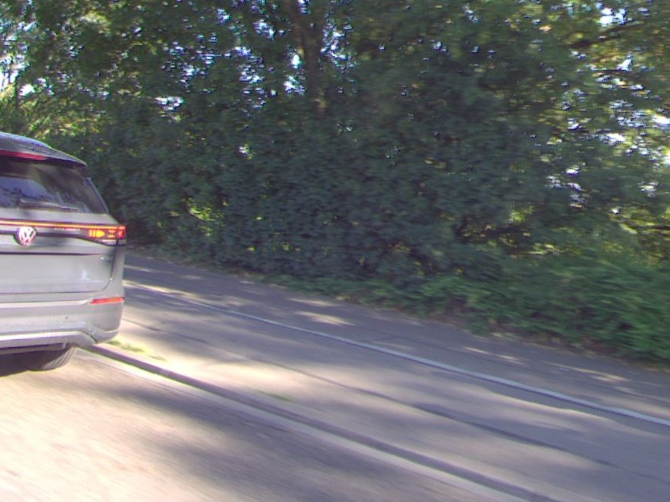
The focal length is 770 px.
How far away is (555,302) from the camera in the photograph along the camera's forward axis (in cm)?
856

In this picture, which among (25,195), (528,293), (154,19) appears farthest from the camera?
(154,19)

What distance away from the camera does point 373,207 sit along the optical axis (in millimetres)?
10297

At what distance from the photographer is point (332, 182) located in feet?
35.3

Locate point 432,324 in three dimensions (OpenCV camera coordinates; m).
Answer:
(1.21, 0.87, 9.43)

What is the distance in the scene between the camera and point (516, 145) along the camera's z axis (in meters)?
9.26

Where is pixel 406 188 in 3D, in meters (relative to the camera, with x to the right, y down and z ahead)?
(0.94, -0.79, 10.06)

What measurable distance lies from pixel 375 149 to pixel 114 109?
5.78 metres

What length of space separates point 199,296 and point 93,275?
5.49 metres

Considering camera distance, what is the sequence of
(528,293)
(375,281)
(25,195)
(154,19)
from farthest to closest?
1. (154,19)
2. (375,281)
3. (528,293)
4. (25,195)

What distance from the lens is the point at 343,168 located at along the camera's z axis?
10.7 meters

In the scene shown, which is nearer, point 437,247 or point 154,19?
point 437,247

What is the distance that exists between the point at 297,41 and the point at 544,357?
761 cm

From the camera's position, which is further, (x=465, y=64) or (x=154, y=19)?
(x=154, y=19)

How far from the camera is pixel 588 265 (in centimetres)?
889

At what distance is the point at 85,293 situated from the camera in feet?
15.2

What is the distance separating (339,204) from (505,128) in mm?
2690

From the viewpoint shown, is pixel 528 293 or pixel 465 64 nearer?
pixel 528 293

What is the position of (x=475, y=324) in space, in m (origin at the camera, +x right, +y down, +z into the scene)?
(1.69, 0.86, 9.13)

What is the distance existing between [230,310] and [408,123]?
3239 millimetres

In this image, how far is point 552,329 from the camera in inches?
330

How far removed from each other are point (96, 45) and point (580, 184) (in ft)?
32.4

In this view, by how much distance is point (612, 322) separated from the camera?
7.88 metres
